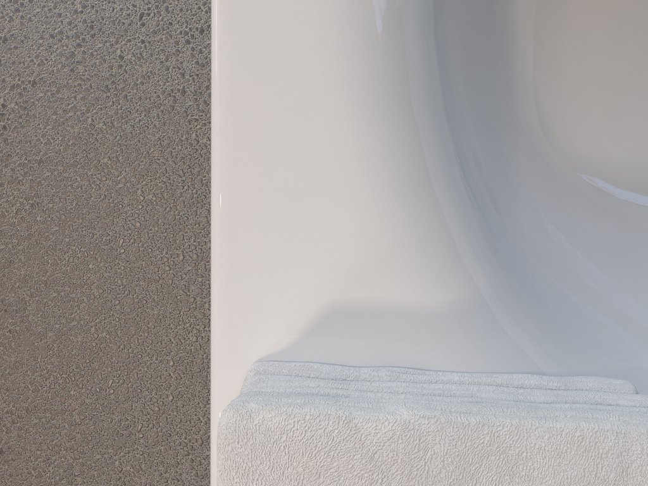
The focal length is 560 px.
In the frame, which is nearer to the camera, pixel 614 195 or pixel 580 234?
pixel 580 234

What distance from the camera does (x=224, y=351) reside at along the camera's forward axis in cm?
45

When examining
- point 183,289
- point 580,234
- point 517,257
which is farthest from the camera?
point 183,289

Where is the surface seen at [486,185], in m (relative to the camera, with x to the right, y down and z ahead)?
(0.21, -0.07, 0.74)

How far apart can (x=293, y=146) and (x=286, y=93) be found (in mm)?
43

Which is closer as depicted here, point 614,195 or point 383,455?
point 383,455

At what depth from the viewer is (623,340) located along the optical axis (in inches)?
24.8

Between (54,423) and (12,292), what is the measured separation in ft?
0.77

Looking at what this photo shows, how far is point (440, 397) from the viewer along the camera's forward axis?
382 mm

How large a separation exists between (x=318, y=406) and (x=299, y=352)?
13 centimetres

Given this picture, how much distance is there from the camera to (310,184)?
0.46 meters

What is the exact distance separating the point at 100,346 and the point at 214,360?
23.1 inches

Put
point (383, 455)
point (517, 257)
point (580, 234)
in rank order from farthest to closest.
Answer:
point (580, 234) → point (517, 257) → point (383, 455)

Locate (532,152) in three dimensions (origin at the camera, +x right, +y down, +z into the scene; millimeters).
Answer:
(333, -136, 896)

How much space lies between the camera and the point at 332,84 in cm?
46

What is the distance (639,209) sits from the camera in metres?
0.92

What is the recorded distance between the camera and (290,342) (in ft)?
1.49

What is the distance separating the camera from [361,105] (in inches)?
18.1

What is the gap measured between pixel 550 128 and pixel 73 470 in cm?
99

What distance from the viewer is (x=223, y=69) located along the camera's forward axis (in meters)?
0.46

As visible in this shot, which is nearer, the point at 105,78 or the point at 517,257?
the point at 517,257

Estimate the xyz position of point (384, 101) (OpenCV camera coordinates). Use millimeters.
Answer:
(50, -113, 467)

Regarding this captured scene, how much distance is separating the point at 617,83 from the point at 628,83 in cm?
2
